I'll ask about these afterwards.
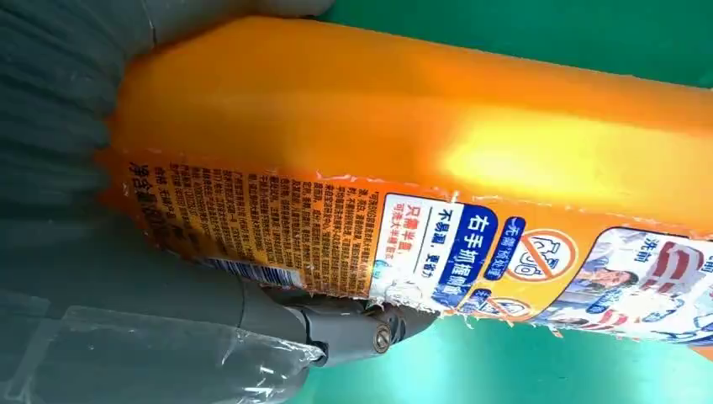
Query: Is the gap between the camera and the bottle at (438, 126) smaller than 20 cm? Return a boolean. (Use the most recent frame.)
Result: True
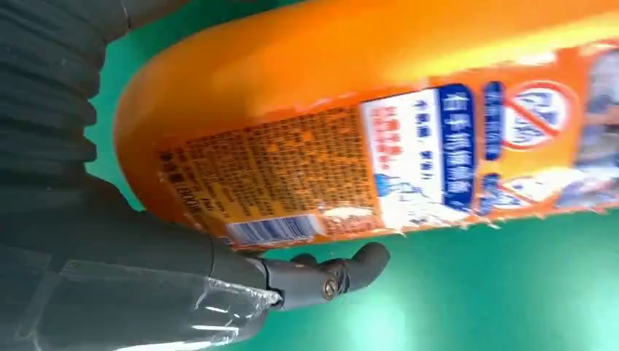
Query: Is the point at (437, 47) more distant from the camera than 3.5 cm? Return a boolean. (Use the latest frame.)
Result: True
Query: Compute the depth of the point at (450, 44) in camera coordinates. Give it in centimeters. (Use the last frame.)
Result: 8.4 cm
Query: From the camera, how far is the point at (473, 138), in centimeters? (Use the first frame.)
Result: 7.7 cm
